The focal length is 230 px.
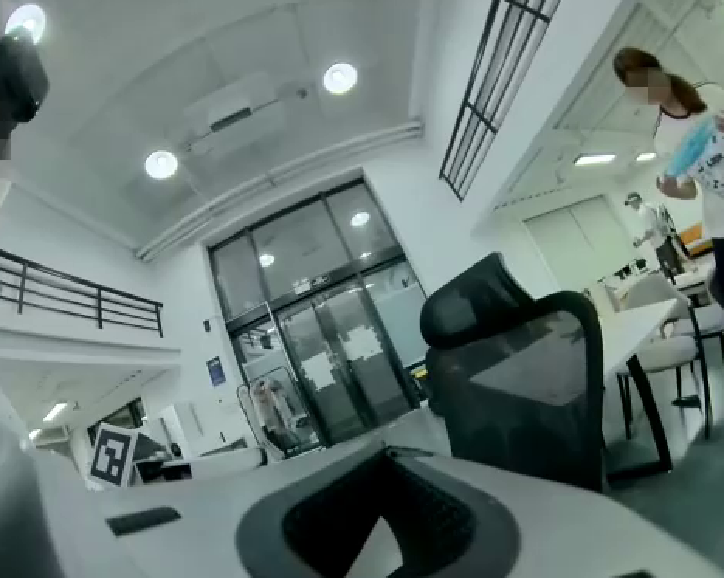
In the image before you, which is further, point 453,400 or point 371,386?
point 371,386

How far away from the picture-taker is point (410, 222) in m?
4.029

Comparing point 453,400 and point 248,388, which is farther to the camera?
point 248,388

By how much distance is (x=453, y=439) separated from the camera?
559 millimetres

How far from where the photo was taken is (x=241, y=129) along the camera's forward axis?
10.930ft

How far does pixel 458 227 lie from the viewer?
3.927 metres

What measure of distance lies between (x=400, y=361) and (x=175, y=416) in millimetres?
3893

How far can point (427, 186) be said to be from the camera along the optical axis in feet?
13.808

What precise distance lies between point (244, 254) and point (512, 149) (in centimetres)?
471.3

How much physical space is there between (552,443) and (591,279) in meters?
5.327

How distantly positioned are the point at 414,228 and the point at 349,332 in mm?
2109

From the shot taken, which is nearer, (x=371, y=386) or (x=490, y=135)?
(x=490, y=135)

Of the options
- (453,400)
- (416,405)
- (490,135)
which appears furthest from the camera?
(416,405)

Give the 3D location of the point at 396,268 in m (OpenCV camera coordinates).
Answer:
(0.598, -0.364, 4.113)

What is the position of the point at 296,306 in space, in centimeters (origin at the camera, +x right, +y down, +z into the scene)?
(-114.2, 28.3, 403.8)

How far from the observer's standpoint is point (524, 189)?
340.4 cm

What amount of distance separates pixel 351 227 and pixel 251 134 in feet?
7.854

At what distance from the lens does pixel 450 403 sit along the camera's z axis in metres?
0.594

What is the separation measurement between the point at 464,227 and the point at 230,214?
14.600ft

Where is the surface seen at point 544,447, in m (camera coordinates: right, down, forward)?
(0.373, 0.313, 0.322)

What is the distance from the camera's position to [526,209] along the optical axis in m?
3.931

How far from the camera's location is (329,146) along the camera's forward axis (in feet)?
14.092

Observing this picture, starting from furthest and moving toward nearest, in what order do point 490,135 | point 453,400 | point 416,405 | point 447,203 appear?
point 447,203 > point 416,405 > point 490,135 > point 453,400
